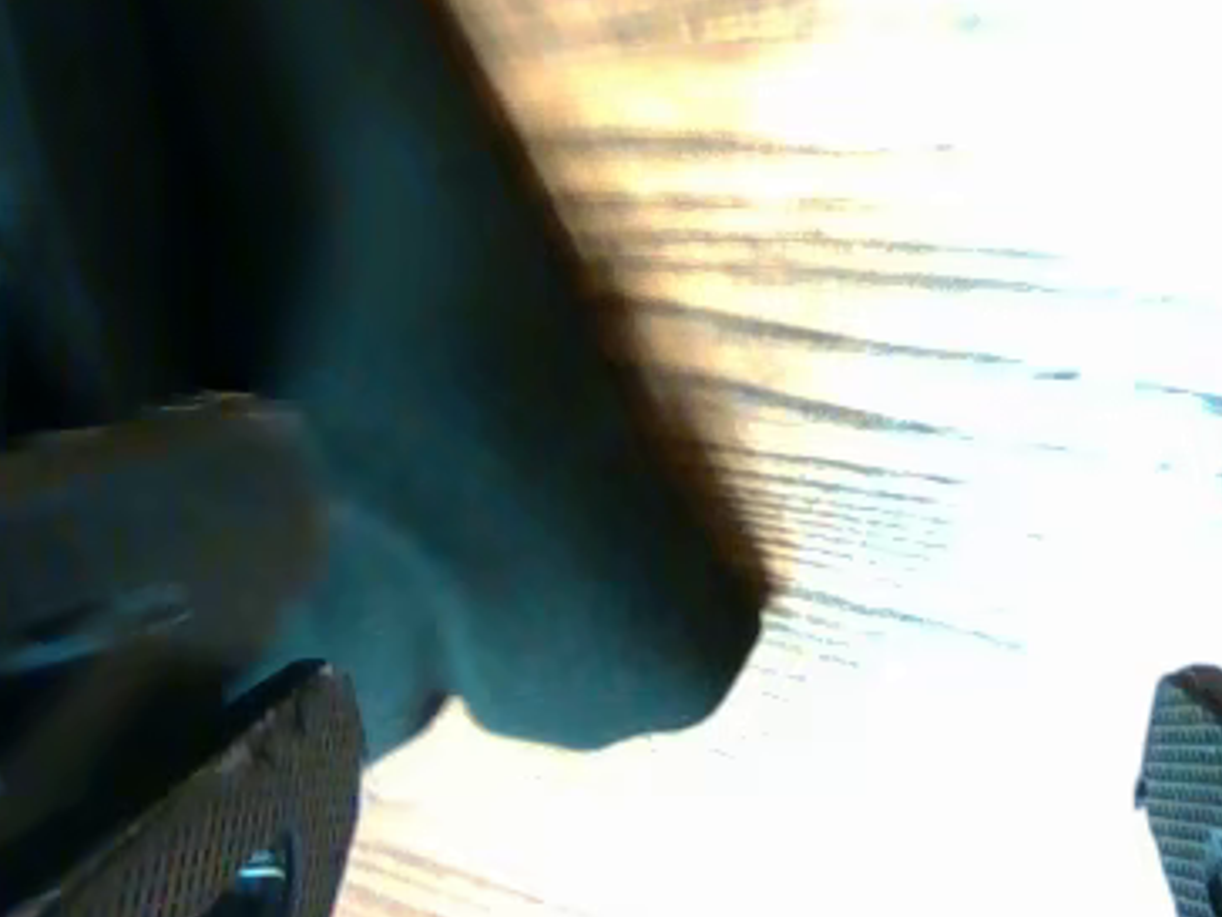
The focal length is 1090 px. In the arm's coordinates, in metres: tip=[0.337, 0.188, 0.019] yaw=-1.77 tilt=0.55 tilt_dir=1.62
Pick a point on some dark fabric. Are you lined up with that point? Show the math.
Dark fabric: pixel (62, 5)
Spot straight below the gripper: (902, 508)
Error right in the image ≈ -0.088 m
Error up in the image ≈ 0.048 m
Image right, in the arm's axes = (cos(yaw), sin(yaw)) = (cos(-1.77), sin(-1.77)) = (-0.198, -0.980)
Image up, in the arm's axes = (-sin(yaw), cos(yaw)) = (0.980, -0.198)
Move = error right · image right + error up · image up = -0.088 · (-0.198, -0.980) + 0.048 · (0.980, -0.198) = (0.064, 0.077) m
Target = tip + move = (0.337, 0.188) + (0.064, 0.077) = (0.401, 0.265) m
Distance to move = √(0.064² + 0.077²) = 0.100 m
Lined up (within 0.02 m)? 0.100 ≥ 0.02, so no
